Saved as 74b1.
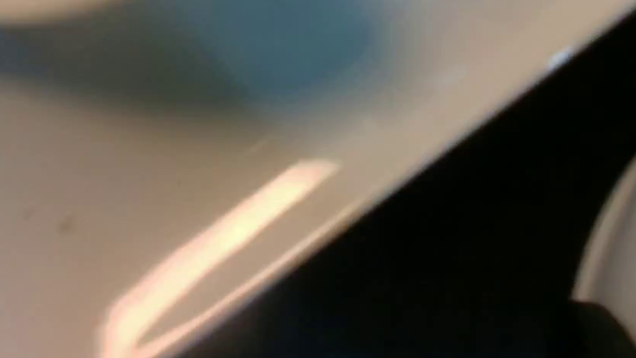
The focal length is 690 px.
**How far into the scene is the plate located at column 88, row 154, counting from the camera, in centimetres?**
13.6 cm

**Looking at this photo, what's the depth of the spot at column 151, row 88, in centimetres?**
13.5 cm

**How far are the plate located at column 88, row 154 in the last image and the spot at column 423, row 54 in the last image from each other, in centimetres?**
6.8 cm

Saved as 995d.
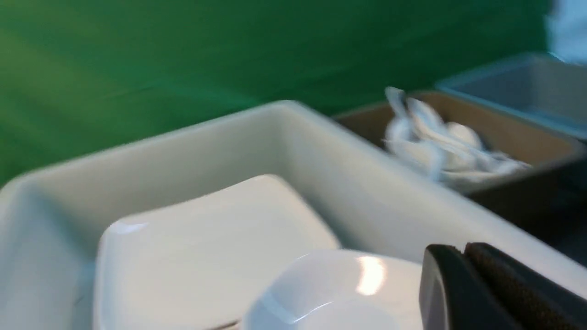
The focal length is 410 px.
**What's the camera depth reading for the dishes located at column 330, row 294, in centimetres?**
30.9 cm

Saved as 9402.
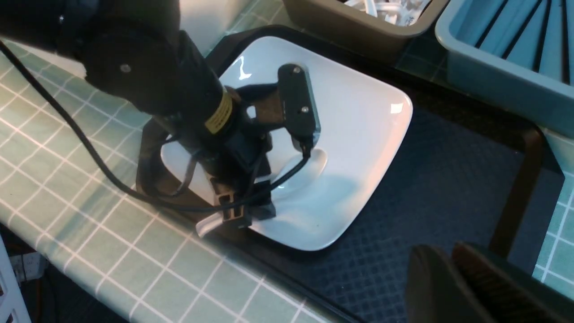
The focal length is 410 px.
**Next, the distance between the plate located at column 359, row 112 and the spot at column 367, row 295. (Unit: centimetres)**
21.4 cm

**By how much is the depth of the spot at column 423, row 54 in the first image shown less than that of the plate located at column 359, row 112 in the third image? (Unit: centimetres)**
35.7 cm

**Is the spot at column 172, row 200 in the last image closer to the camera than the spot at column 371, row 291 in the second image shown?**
No

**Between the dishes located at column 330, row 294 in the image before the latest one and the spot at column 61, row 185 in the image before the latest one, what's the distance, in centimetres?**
42.0 cm

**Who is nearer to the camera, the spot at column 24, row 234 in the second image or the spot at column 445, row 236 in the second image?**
The spot at column 445, row 236 in the second image

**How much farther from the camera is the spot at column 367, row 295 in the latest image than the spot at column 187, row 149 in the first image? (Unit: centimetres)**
26.3 cm

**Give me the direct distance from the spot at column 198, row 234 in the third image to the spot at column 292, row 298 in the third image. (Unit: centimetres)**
11.6 cm

